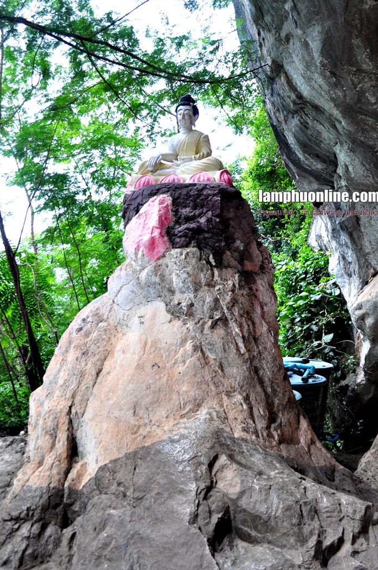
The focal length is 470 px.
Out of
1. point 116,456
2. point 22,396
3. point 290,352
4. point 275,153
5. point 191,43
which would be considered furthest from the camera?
point 275,153

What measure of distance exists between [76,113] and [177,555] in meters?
6.30

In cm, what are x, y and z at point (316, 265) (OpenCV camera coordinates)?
(257, -40, 962)

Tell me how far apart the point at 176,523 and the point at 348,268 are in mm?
5105

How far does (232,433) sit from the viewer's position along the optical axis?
9.80 ft

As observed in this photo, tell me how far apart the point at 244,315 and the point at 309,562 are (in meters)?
1.59

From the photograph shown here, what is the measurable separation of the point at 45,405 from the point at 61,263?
4.53m

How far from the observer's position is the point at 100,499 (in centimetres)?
291

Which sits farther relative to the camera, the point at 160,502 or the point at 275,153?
the point at 275,153

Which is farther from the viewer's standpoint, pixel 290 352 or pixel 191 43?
pixel 290 352

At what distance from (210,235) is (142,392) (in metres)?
1.27

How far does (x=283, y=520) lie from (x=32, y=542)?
58.9 inches

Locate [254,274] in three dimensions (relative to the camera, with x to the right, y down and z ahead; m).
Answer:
(0.52, -0.09, 3.77)

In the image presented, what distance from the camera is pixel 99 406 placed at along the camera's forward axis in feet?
10.6

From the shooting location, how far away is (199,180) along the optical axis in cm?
423

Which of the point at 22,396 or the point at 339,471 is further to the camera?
the point at 22,396

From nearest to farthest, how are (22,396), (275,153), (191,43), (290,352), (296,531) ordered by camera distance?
1. (296,531)
2. (191,43)
3. (22,396)
4. (290,352)
5. (275,153)

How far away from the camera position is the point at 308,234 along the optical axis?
34.5 feet

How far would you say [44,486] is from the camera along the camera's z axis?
305 centimetres

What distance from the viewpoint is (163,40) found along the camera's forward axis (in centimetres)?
488

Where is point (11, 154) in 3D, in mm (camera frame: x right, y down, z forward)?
(-2319, -1701, 6084)

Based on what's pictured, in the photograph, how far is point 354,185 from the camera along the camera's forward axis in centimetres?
544

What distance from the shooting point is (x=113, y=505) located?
2841 mm
